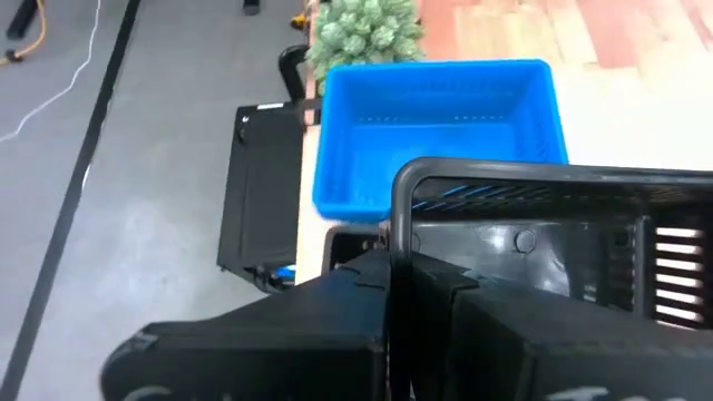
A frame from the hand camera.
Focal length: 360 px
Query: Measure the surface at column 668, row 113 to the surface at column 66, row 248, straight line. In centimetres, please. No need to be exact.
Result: 181 cm
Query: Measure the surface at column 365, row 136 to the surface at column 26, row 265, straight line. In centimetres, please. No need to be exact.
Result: 150 cm
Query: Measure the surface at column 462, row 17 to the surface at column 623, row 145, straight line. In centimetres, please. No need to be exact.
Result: 33 cm
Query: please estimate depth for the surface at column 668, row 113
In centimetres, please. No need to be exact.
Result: 48 cm
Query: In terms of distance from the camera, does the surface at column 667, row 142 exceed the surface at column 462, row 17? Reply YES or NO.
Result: NO
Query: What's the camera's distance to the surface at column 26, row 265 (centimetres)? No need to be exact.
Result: 130 cm
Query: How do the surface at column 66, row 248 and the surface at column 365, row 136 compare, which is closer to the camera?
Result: The surface at column 365, row 136
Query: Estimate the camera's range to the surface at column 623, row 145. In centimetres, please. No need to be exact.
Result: 47 cm
